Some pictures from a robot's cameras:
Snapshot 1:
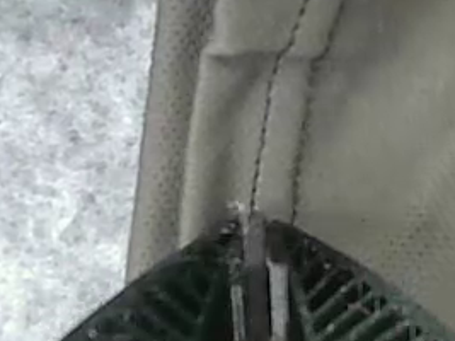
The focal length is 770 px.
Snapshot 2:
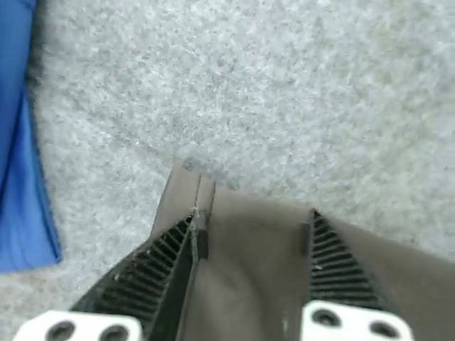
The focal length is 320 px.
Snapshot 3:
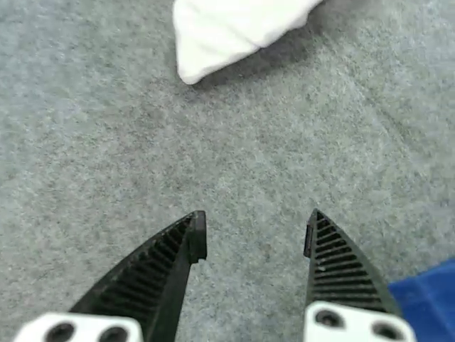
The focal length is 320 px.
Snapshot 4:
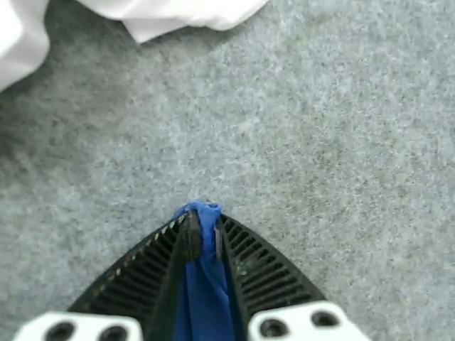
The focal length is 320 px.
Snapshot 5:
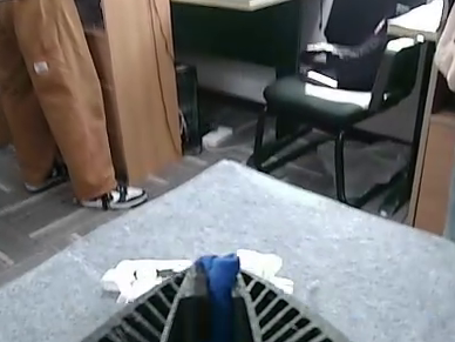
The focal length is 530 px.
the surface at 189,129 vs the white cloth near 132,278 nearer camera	white cloth near 132,278
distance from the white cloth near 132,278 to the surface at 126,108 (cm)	160.8
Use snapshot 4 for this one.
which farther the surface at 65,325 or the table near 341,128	table near 341,128
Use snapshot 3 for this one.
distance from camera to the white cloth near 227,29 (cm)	19.0
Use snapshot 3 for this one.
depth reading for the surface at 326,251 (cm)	10.0
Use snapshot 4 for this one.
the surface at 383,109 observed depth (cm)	14.8
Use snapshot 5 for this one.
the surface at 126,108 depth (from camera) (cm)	209.0
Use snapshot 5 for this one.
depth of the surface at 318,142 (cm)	243.0
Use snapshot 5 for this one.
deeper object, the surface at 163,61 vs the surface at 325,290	surface at 163,61
